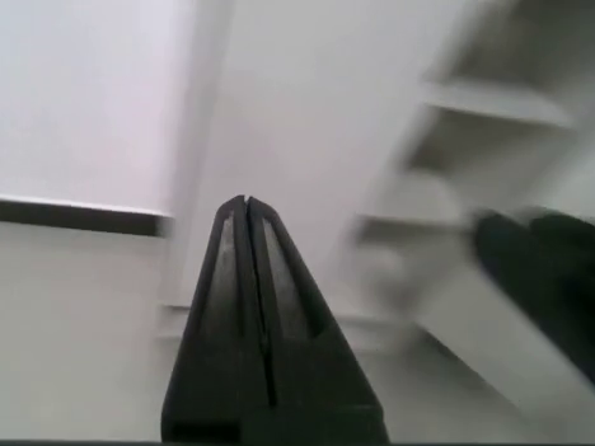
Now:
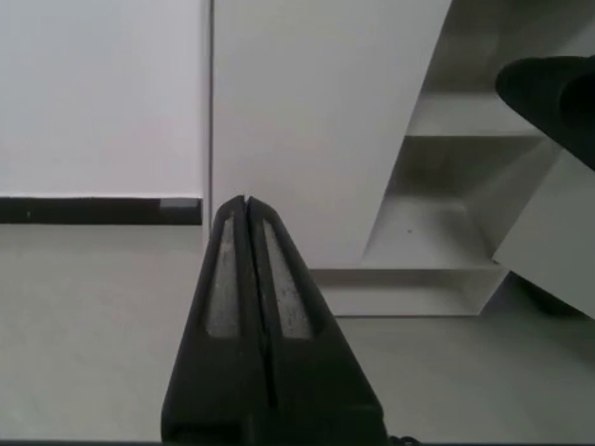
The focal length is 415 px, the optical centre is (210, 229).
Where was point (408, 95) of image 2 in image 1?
[351, 205]
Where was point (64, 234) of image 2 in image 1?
[26, 235]
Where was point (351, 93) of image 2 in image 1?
[304, 198]
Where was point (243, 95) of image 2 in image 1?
[210, 191]
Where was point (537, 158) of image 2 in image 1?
[449, 245]
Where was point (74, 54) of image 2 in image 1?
[51, 80]
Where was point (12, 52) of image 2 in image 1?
out of view
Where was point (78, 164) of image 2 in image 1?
[45, 175]
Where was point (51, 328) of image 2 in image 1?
[11, 334]
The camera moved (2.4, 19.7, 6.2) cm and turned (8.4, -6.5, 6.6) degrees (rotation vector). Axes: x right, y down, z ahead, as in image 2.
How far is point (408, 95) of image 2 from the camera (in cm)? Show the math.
Match in image 1: (351, 205)
Lens distortion: small
With the camera's turn undone = (351, 205) rotated by (-8.4, 6.5, -6.6) degrees = (405, 247)
Shift in y = 247 − 95 = 152 px
Pixels from centre = 247 − 229 = 18 px
Depth = (focal length × move down − pixels from centre × move ahead) ÷ shift = (415 × 19.7 − 18 × 6.2) ÷ 152 = (8175.5 − 111.6) ÷ 152 = 8063.9 ÷ 152 = 53.1 cm
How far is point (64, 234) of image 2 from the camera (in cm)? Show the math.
Match in image 1: (26, 235)
Lens distortion: small
With the camera's turn undone = (26, 235) rotated by (-8.4, 6.5, -6.6) degrees = (83, 313)
Shift in y = 313 − 234 = 79 px
Pixels from centre = 313 − 229 = 84 px
Depth = (focal length × move down − pixels from centre × move ahead) ÷ shift = (415 × 19.7 − 84 × 6.2) ÷ 79 = (8175.5 − 520.8) ÷ 79 = 7654.7 ÷ 79 = 96.9 cm
